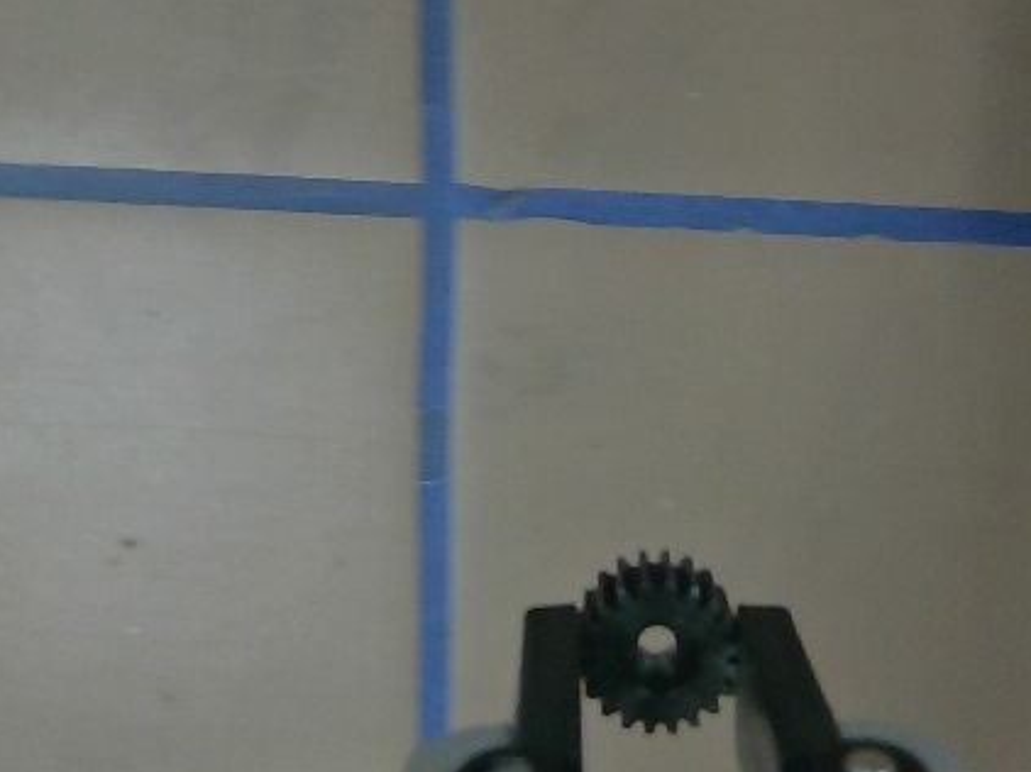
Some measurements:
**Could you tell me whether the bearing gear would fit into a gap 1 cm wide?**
no

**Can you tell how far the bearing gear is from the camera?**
15.4 cm

